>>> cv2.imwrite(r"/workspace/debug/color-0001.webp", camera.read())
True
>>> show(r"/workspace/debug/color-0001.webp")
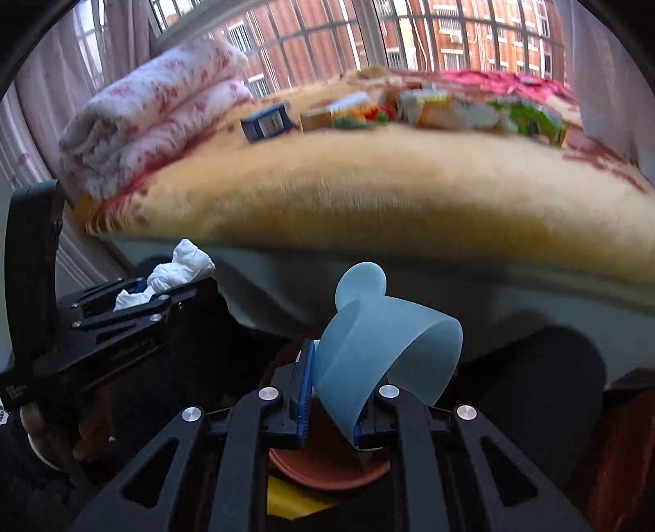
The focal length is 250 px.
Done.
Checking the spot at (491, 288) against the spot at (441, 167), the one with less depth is the spot at (441, 167).
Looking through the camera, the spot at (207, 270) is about 17.7 centimeters away.
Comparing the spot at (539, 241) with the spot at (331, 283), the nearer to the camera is the spot at (539, 241).
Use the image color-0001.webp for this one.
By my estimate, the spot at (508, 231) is 13.8 centimeters from the camera.
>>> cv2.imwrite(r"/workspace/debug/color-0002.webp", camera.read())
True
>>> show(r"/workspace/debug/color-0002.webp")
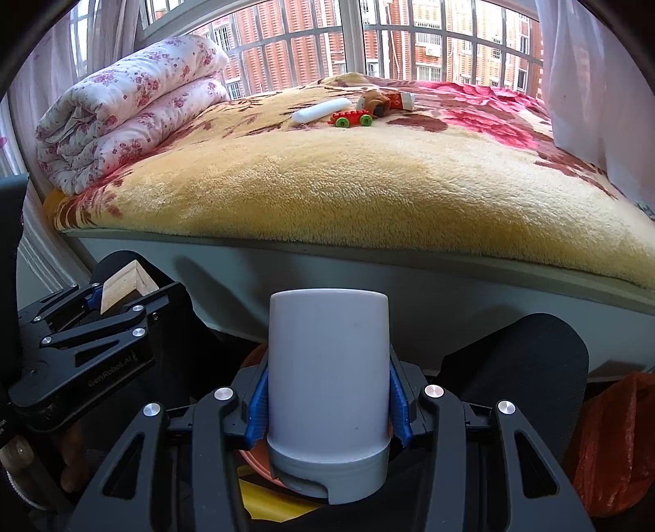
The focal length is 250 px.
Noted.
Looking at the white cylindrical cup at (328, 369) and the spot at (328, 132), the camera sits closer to the white cylindrical cup at (328, 369).
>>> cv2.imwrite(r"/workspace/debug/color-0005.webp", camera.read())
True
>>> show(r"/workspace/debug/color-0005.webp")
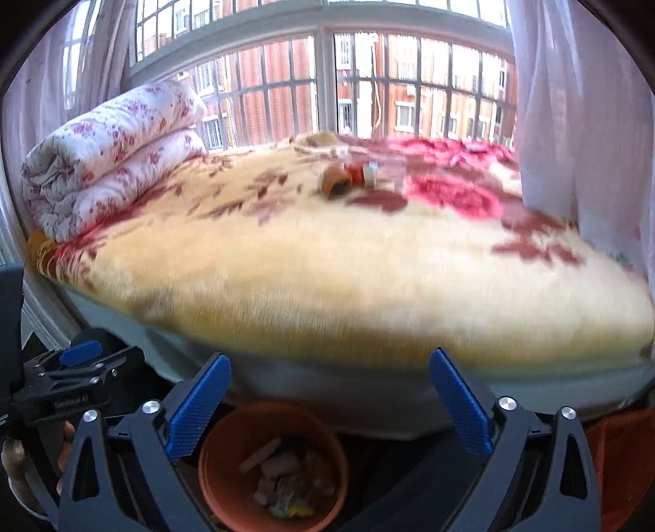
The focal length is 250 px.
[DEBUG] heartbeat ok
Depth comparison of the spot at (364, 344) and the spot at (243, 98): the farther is the spot at (243, 98).
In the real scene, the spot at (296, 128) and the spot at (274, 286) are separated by 82.8 centimeters, point to point.
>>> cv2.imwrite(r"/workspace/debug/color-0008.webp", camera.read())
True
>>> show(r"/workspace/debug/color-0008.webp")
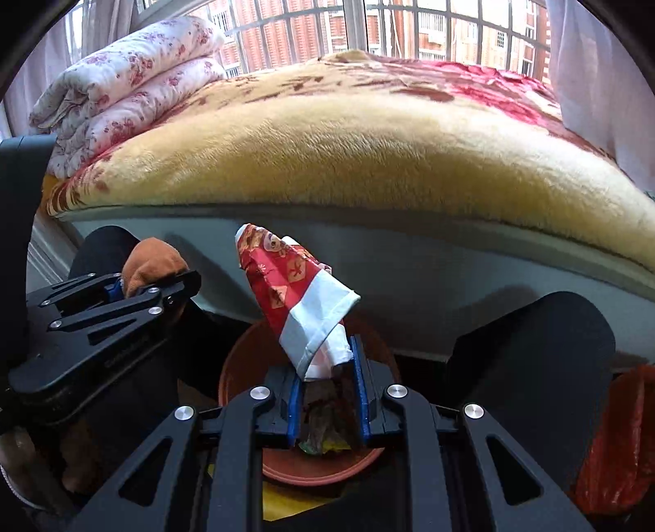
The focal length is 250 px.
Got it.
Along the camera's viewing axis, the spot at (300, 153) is 16.1 centimeters out.
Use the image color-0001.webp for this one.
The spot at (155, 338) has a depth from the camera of 10.2 centimeters.
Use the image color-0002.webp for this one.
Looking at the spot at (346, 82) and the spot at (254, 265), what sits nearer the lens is the spot at (254, 265).
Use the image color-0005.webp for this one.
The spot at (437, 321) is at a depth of 18.6 centimeters.
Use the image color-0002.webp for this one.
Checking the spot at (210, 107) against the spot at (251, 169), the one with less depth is the spot at (251, 169).
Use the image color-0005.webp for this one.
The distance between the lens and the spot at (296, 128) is 80.5 centimeters.
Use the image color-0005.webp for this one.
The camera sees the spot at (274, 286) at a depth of 22.2 centimeters.
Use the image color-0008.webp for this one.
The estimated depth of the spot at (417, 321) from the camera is 34.0 centimeters.
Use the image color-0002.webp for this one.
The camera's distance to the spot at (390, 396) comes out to 9.0 centimeters.
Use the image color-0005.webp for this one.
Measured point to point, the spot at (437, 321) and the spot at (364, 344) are 6.1 centimeters apart.
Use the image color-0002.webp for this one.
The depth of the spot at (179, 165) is 25.5 centimeters.
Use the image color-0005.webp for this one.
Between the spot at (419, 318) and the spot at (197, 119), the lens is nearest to the spot at (419, 318).
